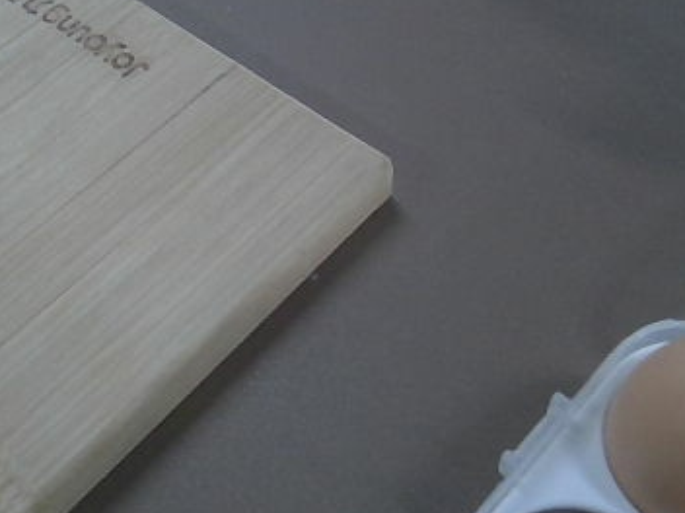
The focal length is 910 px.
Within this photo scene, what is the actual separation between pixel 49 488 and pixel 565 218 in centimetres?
16.7

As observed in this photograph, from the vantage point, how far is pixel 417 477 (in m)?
0.23

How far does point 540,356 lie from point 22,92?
0.18 m

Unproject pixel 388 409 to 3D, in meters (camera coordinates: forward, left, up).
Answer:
(0.243, -0.012, -0.041)

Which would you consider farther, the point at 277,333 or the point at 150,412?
the point at 277,333

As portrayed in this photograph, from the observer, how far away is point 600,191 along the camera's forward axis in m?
0.28

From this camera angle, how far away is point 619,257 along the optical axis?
0.27 m

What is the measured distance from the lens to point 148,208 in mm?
260

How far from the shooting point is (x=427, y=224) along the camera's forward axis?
10.92 inches

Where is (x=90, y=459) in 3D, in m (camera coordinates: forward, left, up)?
(0.220, 0.063, -0.051)

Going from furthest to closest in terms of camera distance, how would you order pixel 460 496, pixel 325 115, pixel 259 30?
pixel 259 30 > pixel 325 115 > pixel 460 496

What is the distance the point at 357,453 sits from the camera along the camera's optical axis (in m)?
0.24

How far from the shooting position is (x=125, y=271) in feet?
0.81

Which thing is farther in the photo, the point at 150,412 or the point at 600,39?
the point at 600,39

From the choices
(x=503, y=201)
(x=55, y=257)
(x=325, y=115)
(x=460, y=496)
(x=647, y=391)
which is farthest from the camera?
(x=325, y=115)

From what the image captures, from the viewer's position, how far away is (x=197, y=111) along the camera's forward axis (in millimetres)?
281

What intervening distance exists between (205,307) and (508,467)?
0.296 ft

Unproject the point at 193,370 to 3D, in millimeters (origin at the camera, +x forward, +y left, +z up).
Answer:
(238, 40, -30)

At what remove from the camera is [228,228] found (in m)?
0.26

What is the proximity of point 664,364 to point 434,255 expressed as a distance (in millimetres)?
89

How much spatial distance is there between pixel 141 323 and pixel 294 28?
13.8 centimetres
